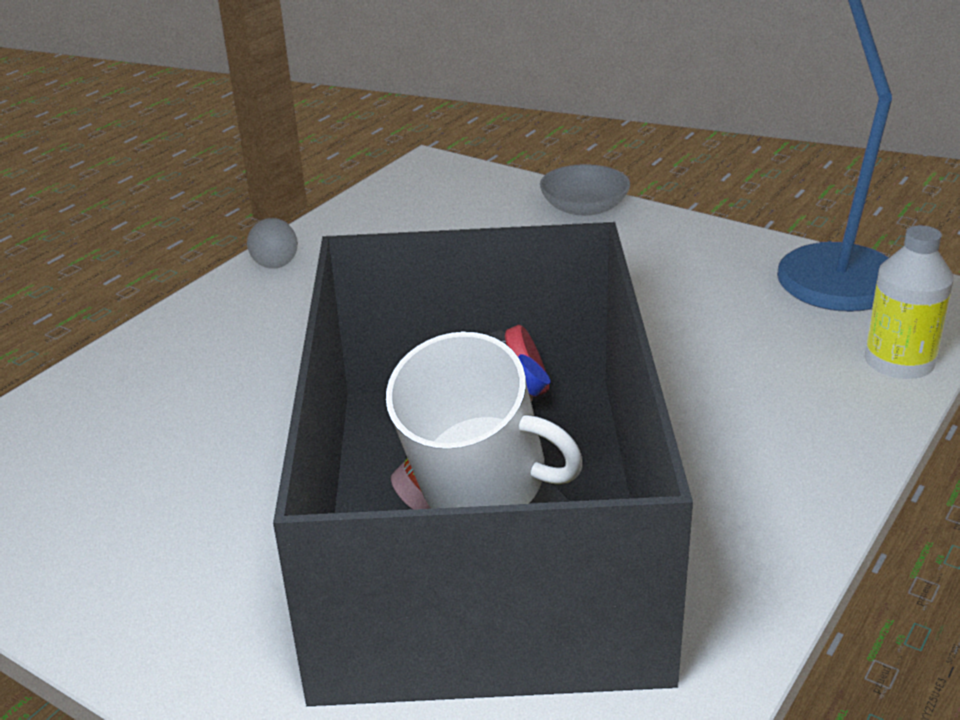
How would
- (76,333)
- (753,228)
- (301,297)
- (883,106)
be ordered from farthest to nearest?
(76,333), (753,228), (301,297), (883,106)

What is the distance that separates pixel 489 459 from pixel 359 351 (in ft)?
1.29

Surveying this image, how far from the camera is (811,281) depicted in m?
1.24

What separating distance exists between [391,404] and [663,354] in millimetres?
489

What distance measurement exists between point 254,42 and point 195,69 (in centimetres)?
157.2

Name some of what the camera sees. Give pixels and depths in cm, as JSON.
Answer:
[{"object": "ball", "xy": [272, 243], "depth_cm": 131.1}, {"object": "bottle", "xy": [910, 307], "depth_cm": 107.9}]

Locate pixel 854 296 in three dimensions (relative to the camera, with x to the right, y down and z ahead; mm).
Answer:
(386, -65, 1214)

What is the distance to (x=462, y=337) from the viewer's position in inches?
30.30

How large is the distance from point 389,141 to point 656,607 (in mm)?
3386

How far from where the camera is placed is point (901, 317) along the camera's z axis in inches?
42.82

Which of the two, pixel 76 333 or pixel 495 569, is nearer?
pixel 495 569

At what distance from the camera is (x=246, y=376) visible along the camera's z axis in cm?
116.7

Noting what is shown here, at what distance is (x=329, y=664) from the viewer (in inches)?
31.44

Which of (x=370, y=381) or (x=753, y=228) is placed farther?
(x=753, y=228)

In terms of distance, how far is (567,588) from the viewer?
2.513 feet

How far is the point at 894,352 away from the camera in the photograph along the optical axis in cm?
110.9

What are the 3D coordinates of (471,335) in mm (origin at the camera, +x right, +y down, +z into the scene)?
(-6, -16, 768)

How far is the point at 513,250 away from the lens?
3.446ft
